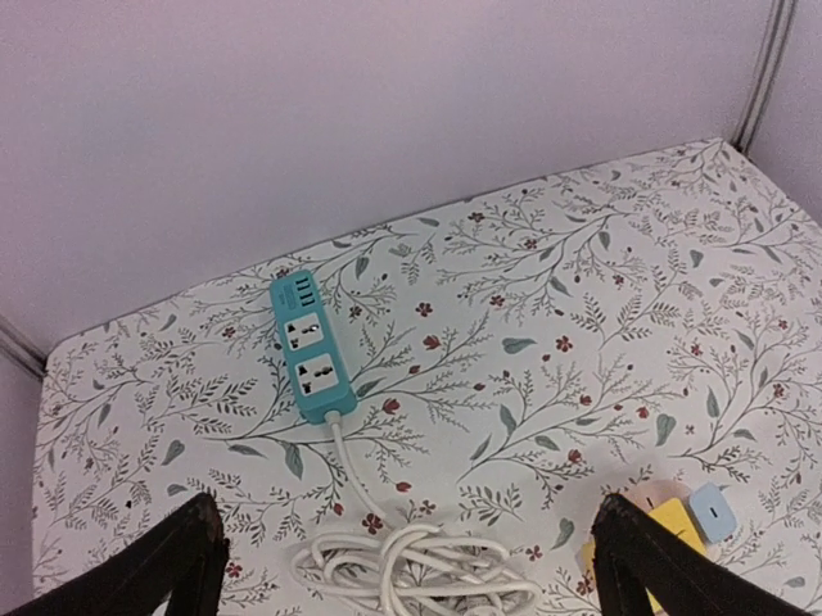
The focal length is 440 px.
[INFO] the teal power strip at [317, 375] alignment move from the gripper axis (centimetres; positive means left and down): [+7.9, +12.9]
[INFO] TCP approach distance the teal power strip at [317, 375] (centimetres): 25.0
